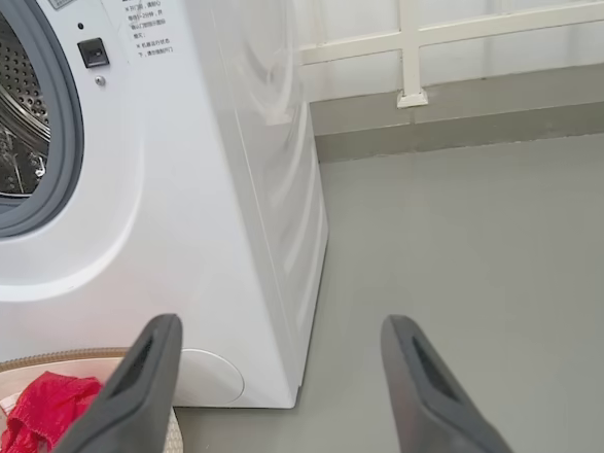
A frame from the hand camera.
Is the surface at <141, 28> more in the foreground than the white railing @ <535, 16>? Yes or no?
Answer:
yes
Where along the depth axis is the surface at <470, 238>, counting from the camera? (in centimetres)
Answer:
That's 99.8 cm.
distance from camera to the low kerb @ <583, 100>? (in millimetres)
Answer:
About 1265 mm.
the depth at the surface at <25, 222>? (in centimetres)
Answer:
The depth is 58.5 cm.
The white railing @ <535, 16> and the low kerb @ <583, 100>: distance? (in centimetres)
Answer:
~23.6 cm
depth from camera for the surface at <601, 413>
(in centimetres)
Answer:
Depth: 62.6 cm.
